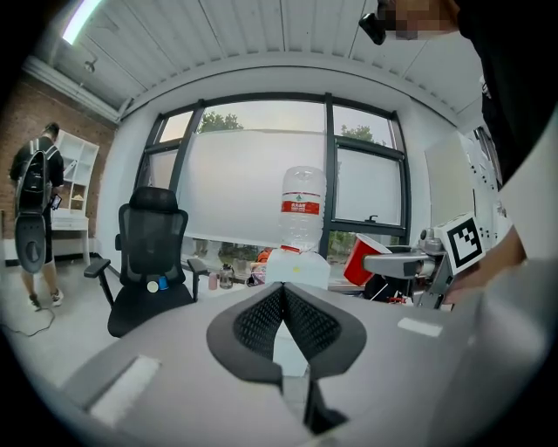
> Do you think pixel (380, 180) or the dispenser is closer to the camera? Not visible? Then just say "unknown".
the dispenser
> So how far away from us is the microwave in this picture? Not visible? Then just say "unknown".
unknown
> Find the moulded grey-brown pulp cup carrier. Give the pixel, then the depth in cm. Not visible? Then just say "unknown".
unknown
